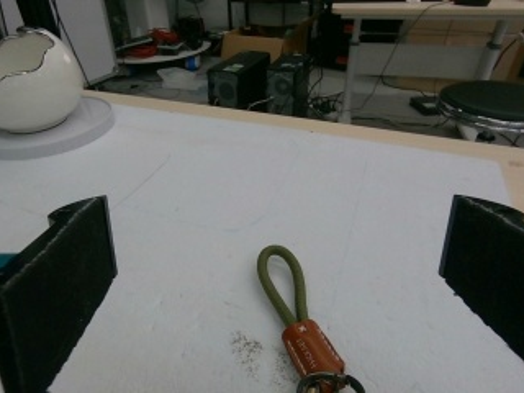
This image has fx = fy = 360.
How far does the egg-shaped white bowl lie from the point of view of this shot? 373 mm.
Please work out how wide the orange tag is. 22 mm.
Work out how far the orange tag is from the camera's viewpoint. 191 mm.
